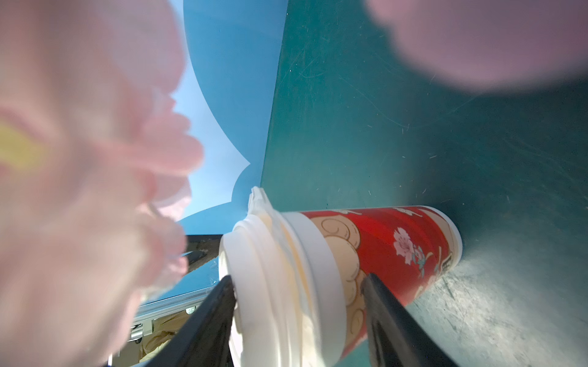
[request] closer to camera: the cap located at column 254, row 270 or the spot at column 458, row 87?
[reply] The cap located at column 254, row 270.
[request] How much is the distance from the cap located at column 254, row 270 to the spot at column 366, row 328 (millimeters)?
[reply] About 59 millimeters.
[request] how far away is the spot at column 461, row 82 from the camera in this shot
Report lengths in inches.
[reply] About 7.0 inches.
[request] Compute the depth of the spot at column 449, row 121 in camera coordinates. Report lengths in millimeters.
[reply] About 187 millimeters.
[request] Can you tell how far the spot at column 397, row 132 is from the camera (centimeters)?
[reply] About 22.8 centimeters.
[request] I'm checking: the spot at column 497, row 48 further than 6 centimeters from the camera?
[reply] Yes.
